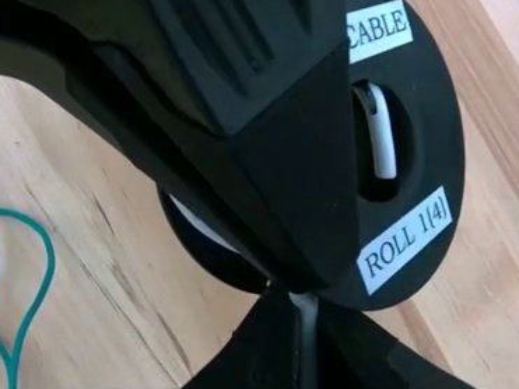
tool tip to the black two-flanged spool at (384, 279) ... 0.023 metres.
